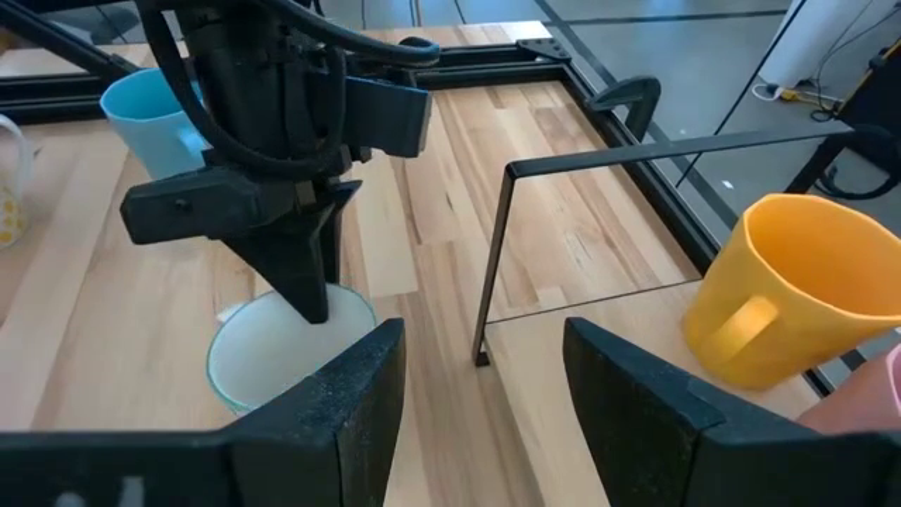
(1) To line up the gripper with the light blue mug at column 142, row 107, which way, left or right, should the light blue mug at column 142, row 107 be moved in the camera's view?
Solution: right
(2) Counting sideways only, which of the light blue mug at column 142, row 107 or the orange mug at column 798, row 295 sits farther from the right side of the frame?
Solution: the light blue mug
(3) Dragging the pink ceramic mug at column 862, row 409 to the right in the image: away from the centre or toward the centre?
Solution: away from the centre
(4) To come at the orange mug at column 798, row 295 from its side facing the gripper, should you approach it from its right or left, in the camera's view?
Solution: left
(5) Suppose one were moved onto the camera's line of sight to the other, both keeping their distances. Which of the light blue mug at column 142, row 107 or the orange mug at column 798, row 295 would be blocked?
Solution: the light blue mug
